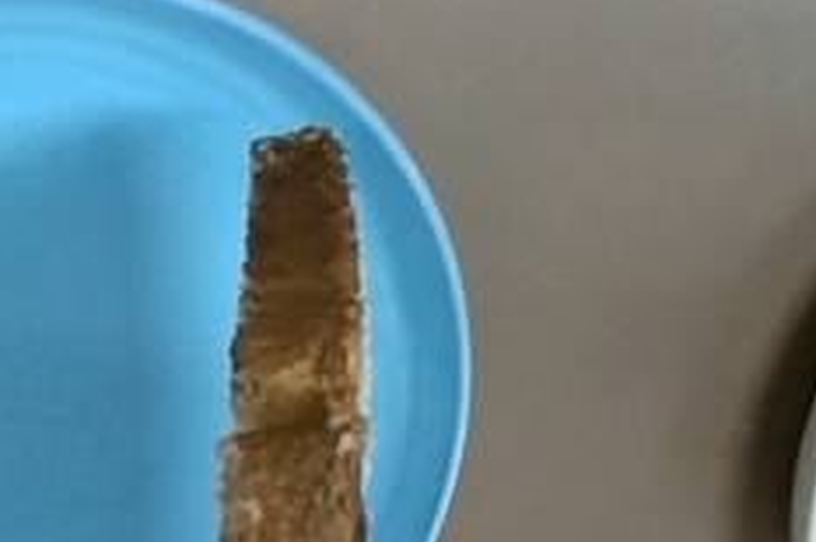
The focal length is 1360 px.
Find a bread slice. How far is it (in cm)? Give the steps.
Pixel: (295, 459)
Opposite edges: (221, 460), (364, 462)
Span in the image = sqrt((364 - 221)^2 + (462 - 460)^2) = 143 px
Real span: about 1.3 cm
Depth = focal length * real span / span in the image = 1360 * 1.3 / 143 = 12.4 cm
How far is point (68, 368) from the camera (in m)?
0.29
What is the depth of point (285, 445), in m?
0.13
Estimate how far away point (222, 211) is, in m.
0.29
